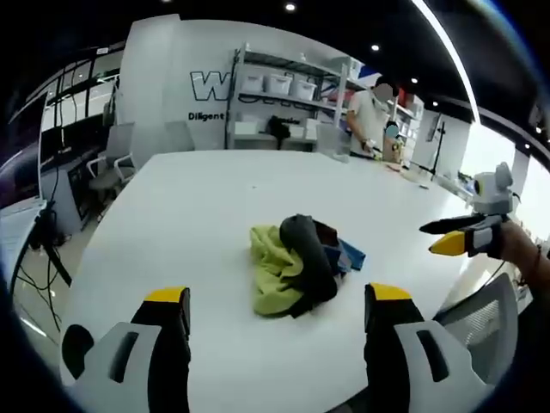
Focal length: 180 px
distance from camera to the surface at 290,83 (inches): 74.7
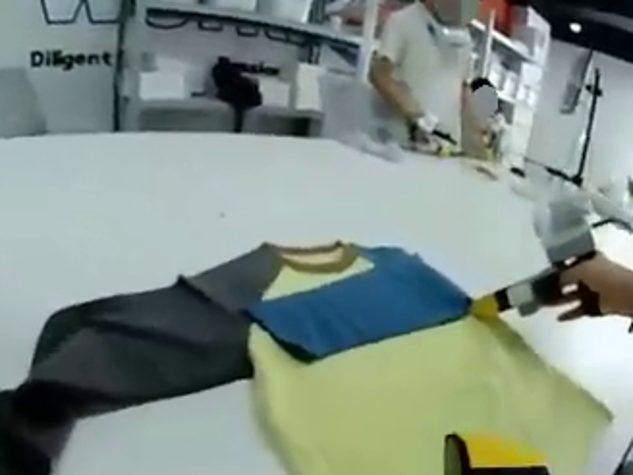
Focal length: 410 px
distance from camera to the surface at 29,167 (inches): 24.9
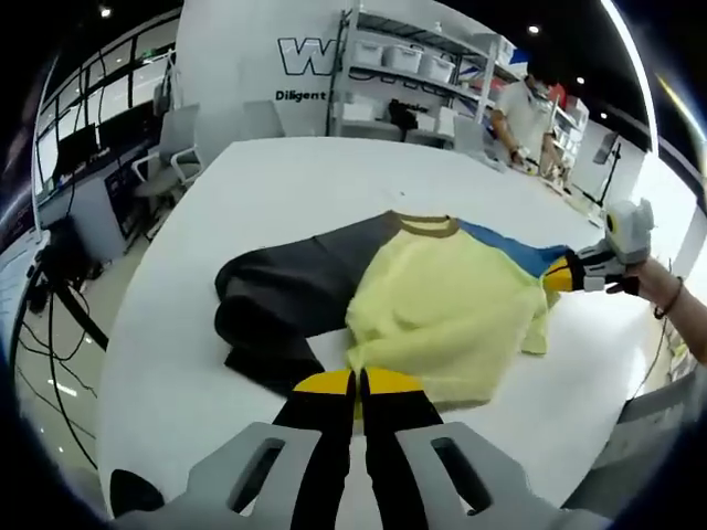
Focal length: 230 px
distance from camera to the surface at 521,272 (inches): 12.5
